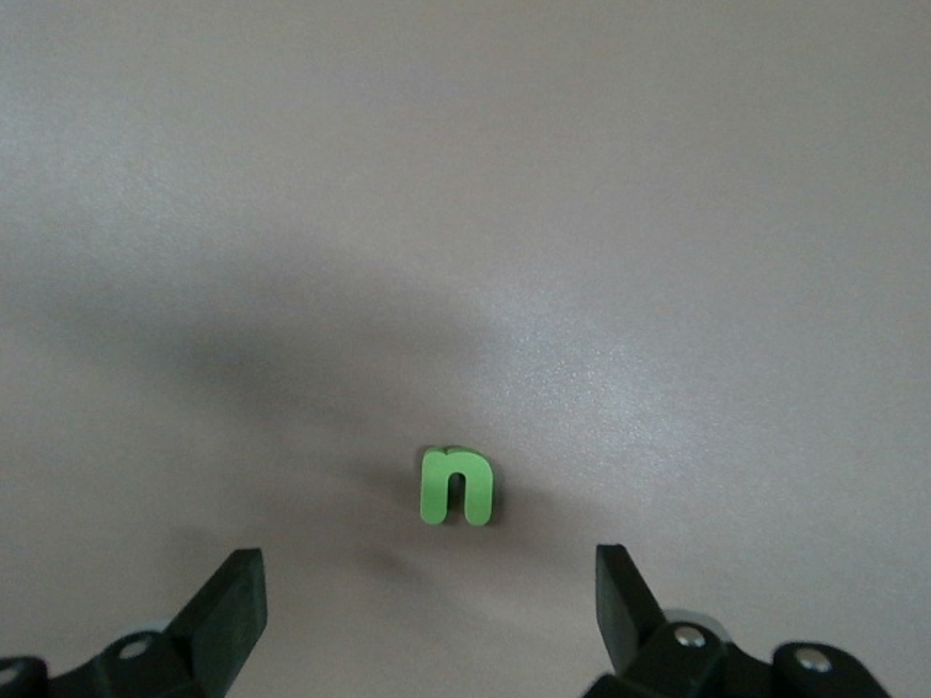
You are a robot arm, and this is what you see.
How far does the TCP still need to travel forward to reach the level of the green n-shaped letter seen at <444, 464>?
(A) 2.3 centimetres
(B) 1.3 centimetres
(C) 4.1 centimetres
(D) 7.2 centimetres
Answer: (A)
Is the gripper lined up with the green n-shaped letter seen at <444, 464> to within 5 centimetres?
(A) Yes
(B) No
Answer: (A)
